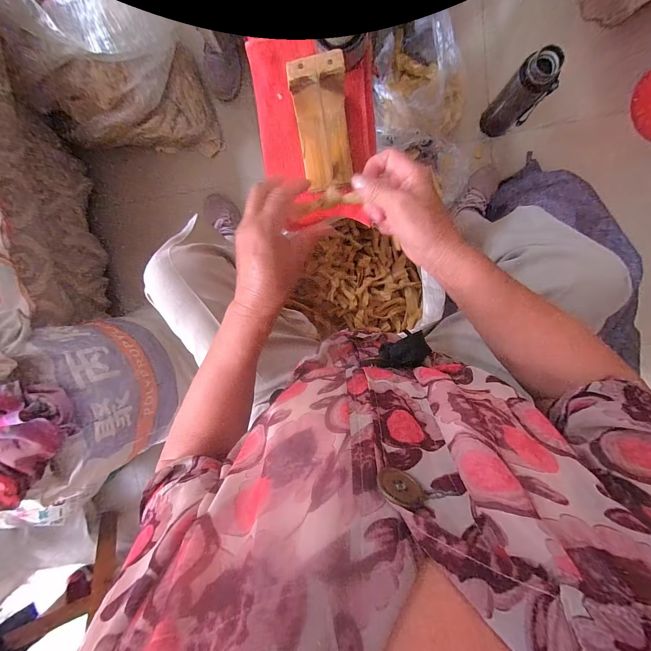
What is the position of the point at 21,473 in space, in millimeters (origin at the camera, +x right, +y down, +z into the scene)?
(-450, 220, 427)

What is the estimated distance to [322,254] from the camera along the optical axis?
59.2 centimetres

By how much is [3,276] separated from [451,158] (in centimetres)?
89.6

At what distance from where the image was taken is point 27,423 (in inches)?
16.49

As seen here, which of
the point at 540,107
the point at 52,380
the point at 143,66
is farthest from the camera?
the point at 540,107

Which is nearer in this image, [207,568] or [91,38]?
[207,568]

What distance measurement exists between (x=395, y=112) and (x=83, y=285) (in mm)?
899

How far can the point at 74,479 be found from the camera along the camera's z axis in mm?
470

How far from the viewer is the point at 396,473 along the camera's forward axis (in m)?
0.19

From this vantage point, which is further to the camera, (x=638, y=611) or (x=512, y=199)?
(x=512, y=199)

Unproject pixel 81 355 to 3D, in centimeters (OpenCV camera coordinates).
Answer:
(-40.8, 5.0, 48.1)

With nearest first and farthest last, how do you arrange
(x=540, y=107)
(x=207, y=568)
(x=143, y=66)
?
(x=207, y=568) < (x=143, y=66) < (x=540, y=107)

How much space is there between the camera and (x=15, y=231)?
0.52 m

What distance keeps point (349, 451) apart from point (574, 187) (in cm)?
74.5

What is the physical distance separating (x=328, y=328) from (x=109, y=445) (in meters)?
0.46

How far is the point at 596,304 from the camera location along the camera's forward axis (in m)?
0.35

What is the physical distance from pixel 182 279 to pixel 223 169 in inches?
22.57

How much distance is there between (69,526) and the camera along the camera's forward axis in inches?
33.42

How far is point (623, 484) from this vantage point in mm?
185

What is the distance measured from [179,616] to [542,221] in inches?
25.96

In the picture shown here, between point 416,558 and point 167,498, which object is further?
point 167,498

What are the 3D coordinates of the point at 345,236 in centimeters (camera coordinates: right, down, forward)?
(4.2, -18.8, 60.4)

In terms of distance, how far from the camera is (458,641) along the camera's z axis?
4.94 inches
